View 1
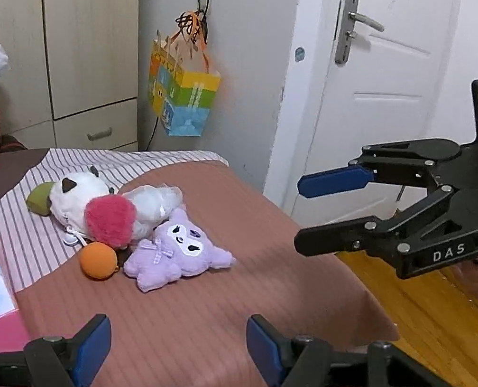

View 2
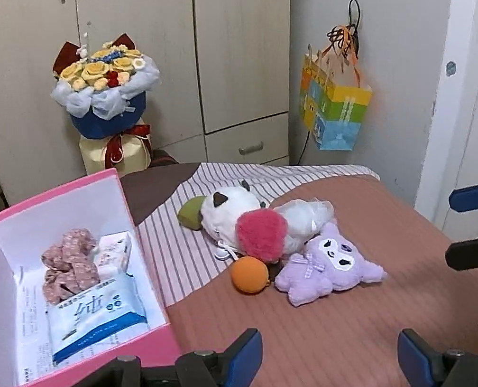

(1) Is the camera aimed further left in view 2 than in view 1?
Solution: yes
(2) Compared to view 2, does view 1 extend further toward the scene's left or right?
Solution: right
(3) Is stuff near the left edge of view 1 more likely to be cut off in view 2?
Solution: no
